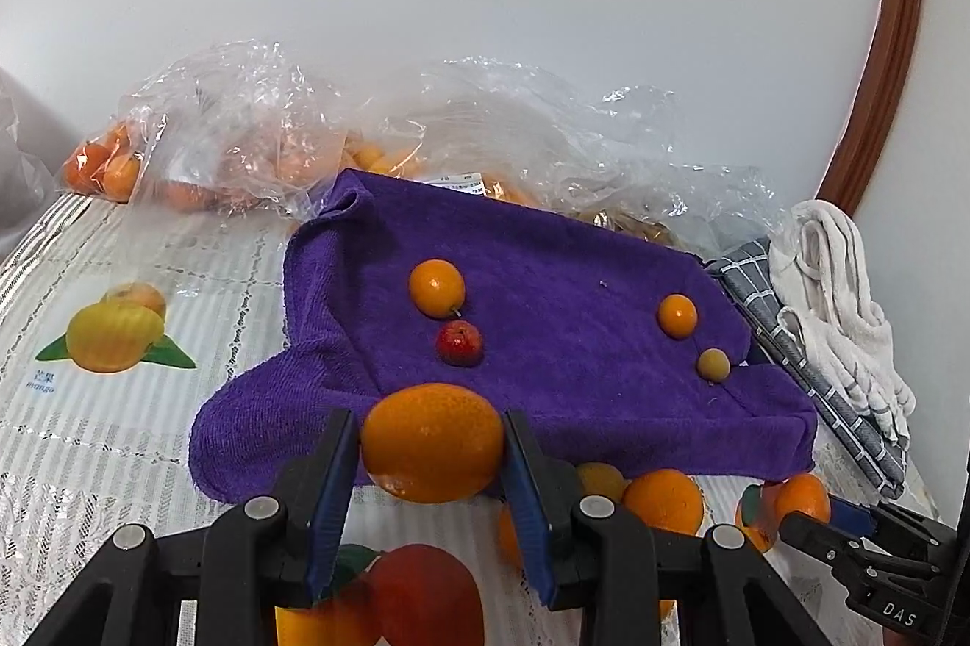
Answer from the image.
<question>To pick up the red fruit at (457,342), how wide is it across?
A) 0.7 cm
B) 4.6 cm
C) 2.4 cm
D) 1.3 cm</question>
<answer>C) 2.4 cm</answer>
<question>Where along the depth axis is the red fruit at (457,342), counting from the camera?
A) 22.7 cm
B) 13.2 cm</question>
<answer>A) 22.7 cm</answer>
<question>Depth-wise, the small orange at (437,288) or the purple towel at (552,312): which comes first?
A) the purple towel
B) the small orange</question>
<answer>B) the small orange</answer>
